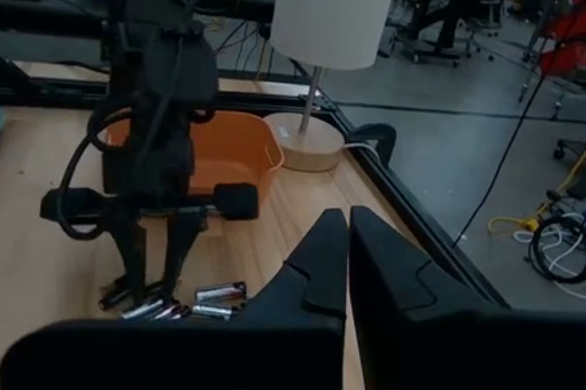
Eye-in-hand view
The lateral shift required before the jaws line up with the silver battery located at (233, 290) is 2.7 in left.
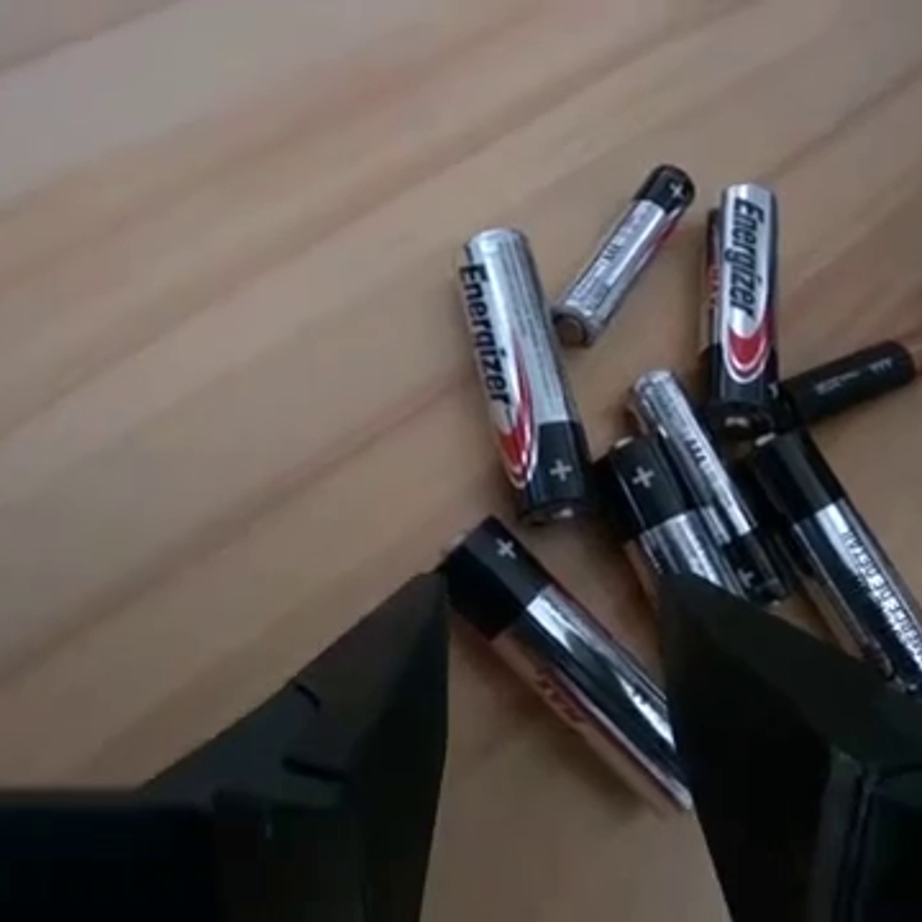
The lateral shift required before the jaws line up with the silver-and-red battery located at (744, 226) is 1.6 in right.
